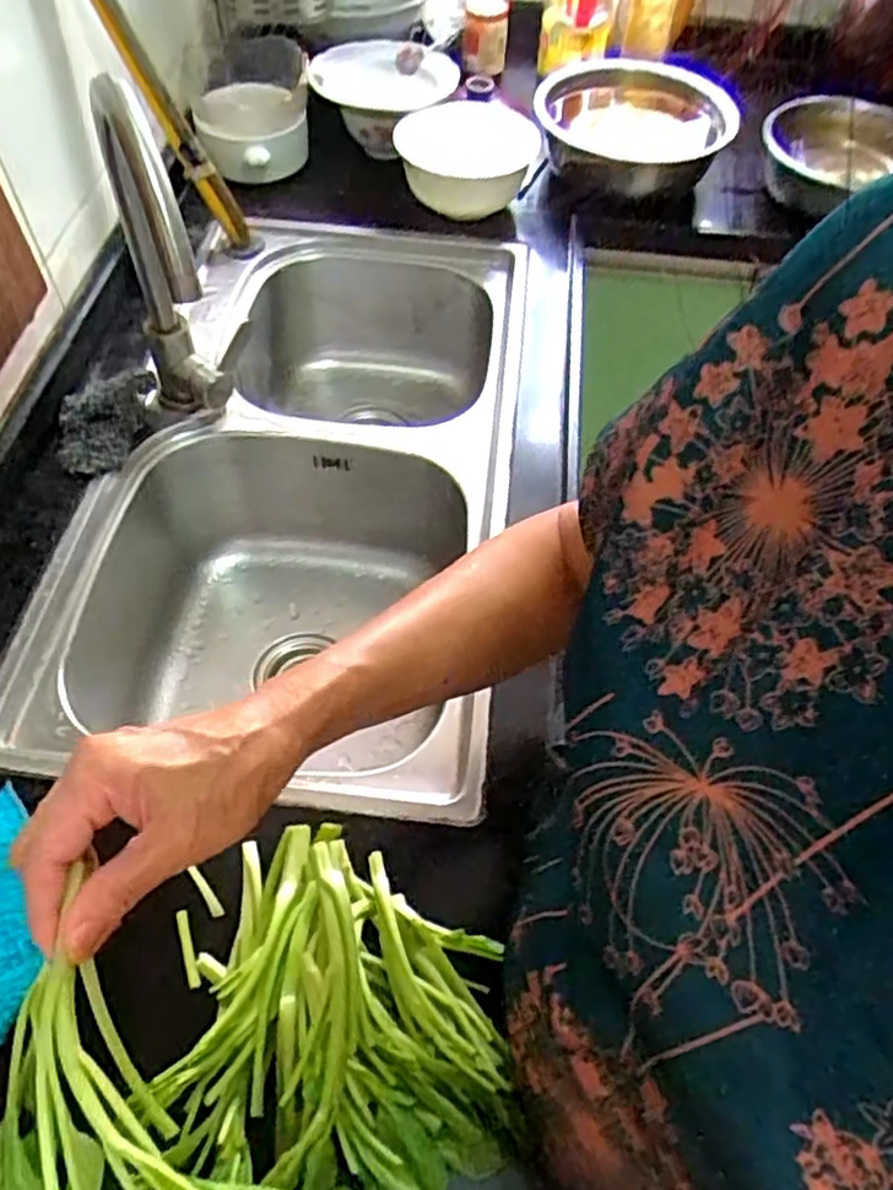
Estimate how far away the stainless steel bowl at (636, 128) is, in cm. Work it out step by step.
Edge pixels: (533, 117), (741, 117)
Actual size ≈ 29.8 cm
Size in pixels = 741 - 533 = 208 px
Focal length ≈ 790 px
Depth = focal length × actual size / size in pixels = 790 × 29.8 / 208 = 113.2 cm
